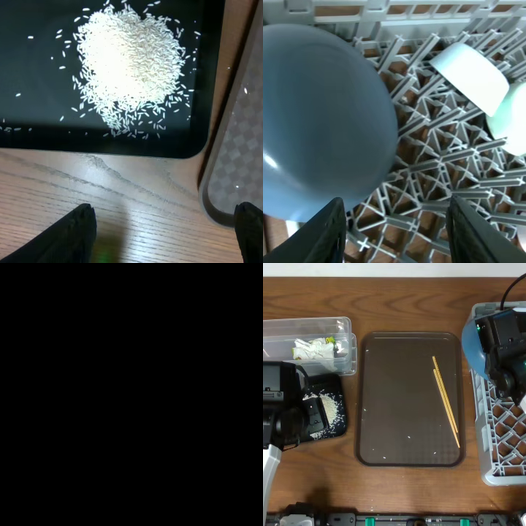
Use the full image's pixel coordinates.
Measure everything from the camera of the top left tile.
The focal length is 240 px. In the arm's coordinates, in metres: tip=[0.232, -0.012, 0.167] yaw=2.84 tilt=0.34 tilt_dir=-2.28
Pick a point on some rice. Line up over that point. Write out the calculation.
Rice: pixel (132, 62)
Spot straight below the gripper: (140, 139)
Error right in the picture ≈ -0.008 m
Error up in the picture ≈ 0.083 m
Picture right, in the arm's axes = (cos(yaw), sin(yaw)) = (cos(2.84), sin(2.84)) = (-0.955, 0.297)
Picture up, in the arm's axes = (-sin(yaw), cos(yaw)) = (-0.297, -0.955)
Move = error right × picture right + error up × picture up = -0.008 × (-0.955, 0.297) + 0.083 × (-0.297, -0.955) = (-0.017, -0.082) m
New position = tip + move = (0.232, -0.012) + (-0.017, -0.082) = (0.215, -0.094) m
Length of the move = √((-0.017)² + (-0.082)²) = 0.084 m
Lined up before the move (within 0.02 m)? 0.084 ≥ 0.02, so no
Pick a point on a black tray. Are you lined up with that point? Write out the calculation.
Black tray: pixel (1, 73)
Spot straight below the gripper: (140, 139)
Error right in the picture ≈ -0.141 m
Error up in the picture ≈ 0.070 m
Picture right, in the arm's axes = (cos(yaw), sin(yaw)) = (cos(2.84), sin(2.84)) = (-0.955, 0.297)
Picture up, in the arm's axes = (-sin(yaw), cos(yaw)) = (-0.297, -0.955)
Move = error right × picture right + error up × picture up = -0.141 × (-0.955, 0.297) + 0.070 × (-0.297, -0.955) = (0.114, -0.109) m
New position = tip + move = (0.232, -0.012) + (0.114, -0.109) = (0.346, -0.121) m
Length of the move = √(0.114² + (-0.109)²) = 0.158 m
Lined up (within 0.02 m)? 0.158 ≥ 0.02, so no
